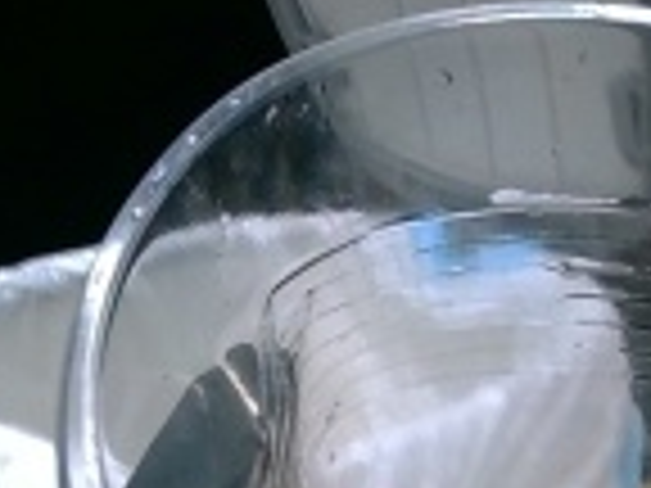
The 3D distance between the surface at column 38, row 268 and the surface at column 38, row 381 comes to 39 mm.
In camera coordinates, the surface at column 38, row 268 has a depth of 352 mm.
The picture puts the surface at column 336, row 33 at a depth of 391 mm.
